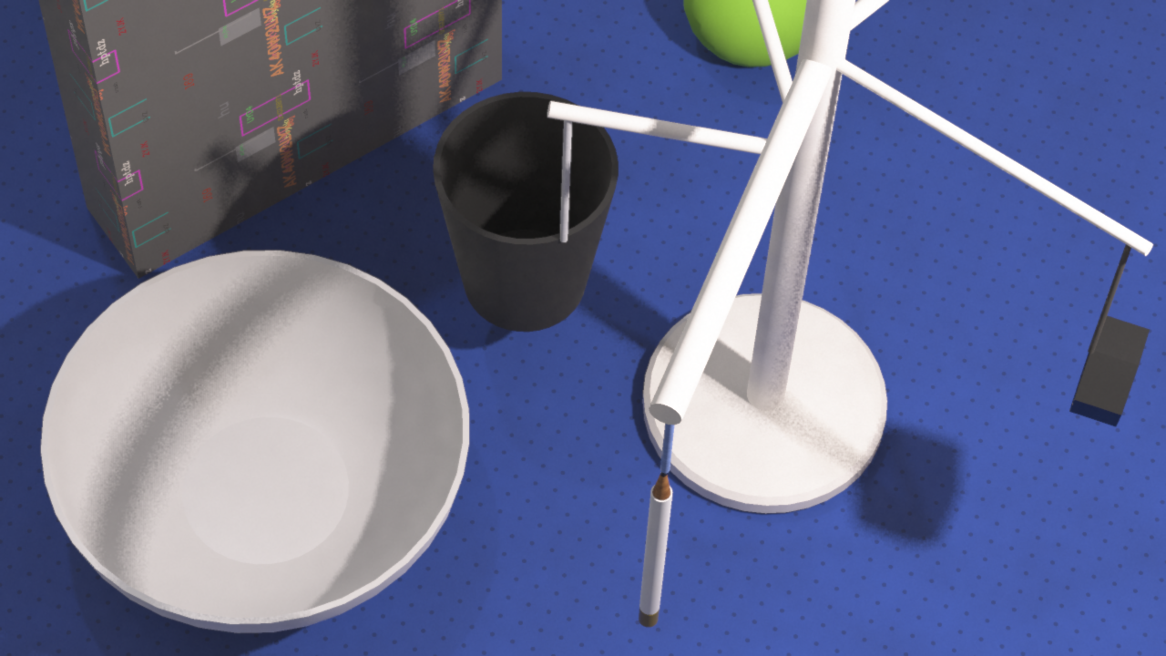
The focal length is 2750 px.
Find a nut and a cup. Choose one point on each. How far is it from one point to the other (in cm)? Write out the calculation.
Nut: at (1109, 372), depth ≈ 112.6 cm
Cup: at (522, 199), depth ≈ 133.0 cm
Offset across the image ≈ 25.7 cm
Depth offset = 133.0 − 112.6 = 20.4 cm
Distance = √(offset across the image² + depth offset²) = √(25.7² + 20.4²) = 32.8 cm
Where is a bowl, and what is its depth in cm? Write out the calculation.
Pixel: (255, 440)
Edges: (42, 441), (468, 441)
Size in pixels = 468 − 42 = 426 px
True size ≈ 19.6 cm
Distance from the camera = focal length × true size ÷ size in pixels = 2750 × 19.6 ÷ 426 = 126.5 cm
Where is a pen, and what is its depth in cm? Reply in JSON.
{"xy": [655, 551], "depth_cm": 111.8}
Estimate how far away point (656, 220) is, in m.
1.411
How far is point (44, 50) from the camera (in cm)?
145.7
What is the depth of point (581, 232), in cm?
124.1
